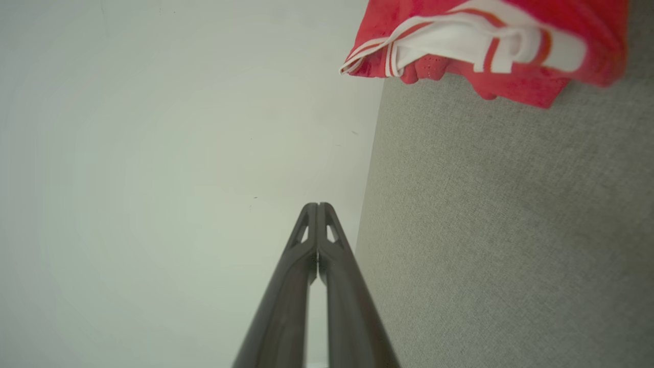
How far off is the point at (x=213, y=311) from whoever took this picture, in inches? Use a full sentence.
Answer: The point at (x=213, y=311) is at a depth of 30.9 inches.
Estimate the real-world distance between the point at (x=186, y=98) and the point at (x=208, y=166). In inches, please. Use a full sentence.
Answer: As the crow flies, the point at (x=186, y=98) to the point at (x=208, y=166) is 6.2 inches.
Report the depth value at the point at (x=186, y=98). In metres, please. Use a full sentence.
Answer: The camera is separated from the point at (x=186, y=98) by 0.524 metres.
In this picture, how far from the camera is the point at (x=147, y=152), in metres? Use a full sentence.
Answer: Seen from the camera, the point at (x=147, y=152) lies at a depth of 0.568 metres.
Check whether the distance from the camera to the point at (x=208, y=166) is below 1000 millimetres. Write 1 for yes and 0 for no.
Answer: 1
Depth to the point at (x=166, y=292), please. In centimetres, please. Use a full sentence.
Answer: Relative to the camera, the point at (x=166, y=292) sits at a depth of 76.4 centimetres.
